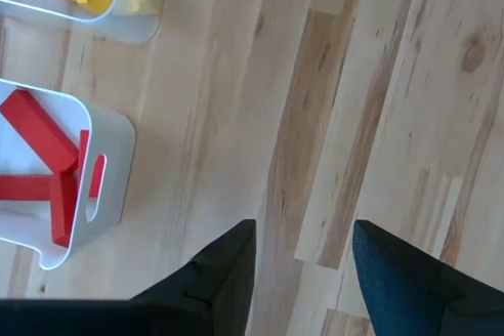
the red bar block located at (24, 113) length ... 94 mm.
